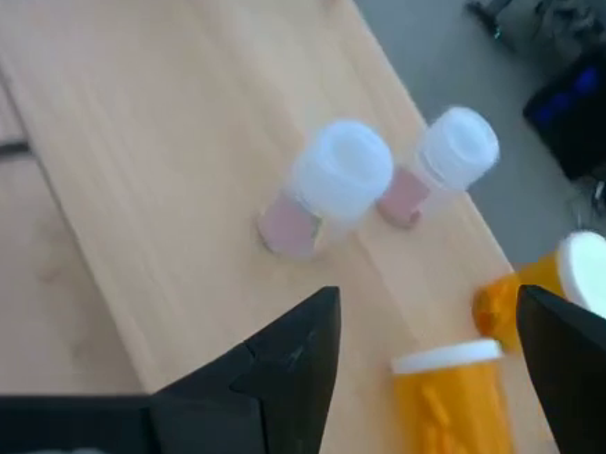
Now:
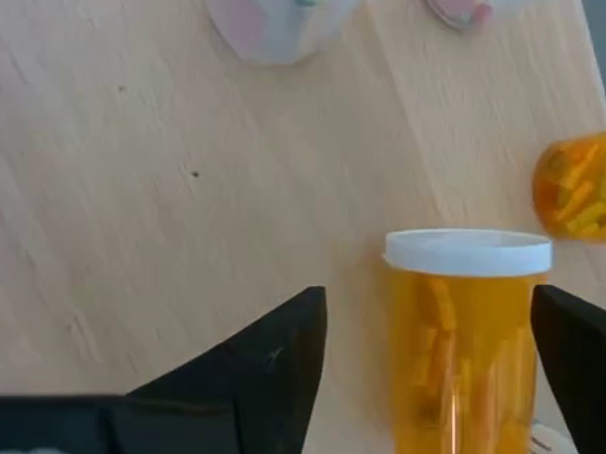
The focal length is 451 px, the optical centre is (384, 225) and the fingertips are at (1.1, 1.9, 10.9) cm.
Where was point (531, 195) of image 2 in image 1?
[474, 323]
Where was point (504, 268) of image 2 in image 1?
[472, 353]
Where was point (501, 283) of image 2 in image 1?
[473, 367]
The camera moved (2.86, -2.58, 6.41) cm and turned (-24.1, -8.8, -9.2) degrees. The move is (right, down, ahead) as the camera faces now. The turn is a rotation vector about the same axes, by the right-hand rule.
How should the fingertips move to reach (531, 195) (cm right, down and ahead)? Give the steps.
Same point in image 1: (474, 323)
Lens distortion: small
Without the rotation = (474, 323) rotated by (24.1, 8.8, 9.2) degrees = (546, 151)
Parallax in y = 151 - 195 = -44 px
Pixels from centre = 151 - 225 = -74 px
Depth = (focal length × move down - pixels from centre × move ahead) / parallax = (451 × (-2.58) - (-74) × 6.41) / (-44) = (-1163.58 - (-474.34)) / (-44) = -689.24 / (-44) = 15.7 cm
Right of the camera = (x - centre x) × depth / focal length = (531 - 384) × 15.7 / 451 = 5.1 cm
Down from the camera = (y - centre y) × depth / focal length = (195 - 225) × 15.7 / 451 = -1.0 cm
From the fingertips = (right, down, depth) - fingertips = (5.1, -1.0, 15.7) - (1.1, 1.9, 10.9) = (4.0, -2.9, 4.8) cm
Would the fingertips close on that exact spot? no
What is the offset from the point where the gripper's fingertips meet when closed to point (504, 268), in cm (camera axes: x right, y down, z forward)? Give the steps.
Same point in image 1: (472, 353)
Lens distortion: small
Without the rotation = (472, 353) rotated by (24.1, 8.8, 9.2) degrees = (536, 179)
Parallax in y = 179 - 268 = -89 px
Pixels from centre = 179 - 225 = -46 px
Depth = (focal length × move down - pixels from centre × move ahead) / parallax = (451 × (-2.58) - (-46) × 6.41) / (-89) = (-1163.58 - (-294.86)) / (-89) = -868.72 / (-89) = 9.8 cm
Right of the camera = (x - centre x) × depth / focal length = (504 - 384) × 9.8 / 451 = 2.6 cm
Down from the camera = (y - centre y) × depth / focal length = (268 - 225) × 9.8 / 451 = 0.9 cm
From the fingertips = (right, down, depth) - fingertips = (2.6, 0.9, 9.8) - (1.1, 1.9, 10.9) = (1.5, -1.0, -1.1) cm
Would the fingertips close on that exact spot? maybe
